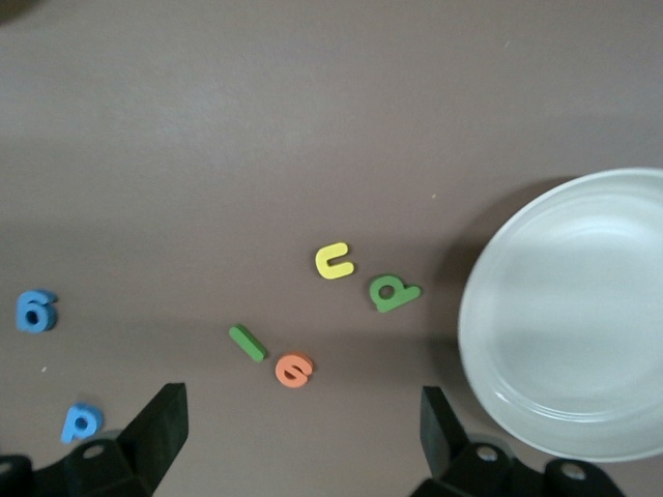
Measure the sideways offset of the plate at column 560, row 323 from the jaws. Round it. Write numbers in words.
Right by seven inches
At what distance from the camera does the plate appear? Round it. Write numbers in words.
Eleven inches
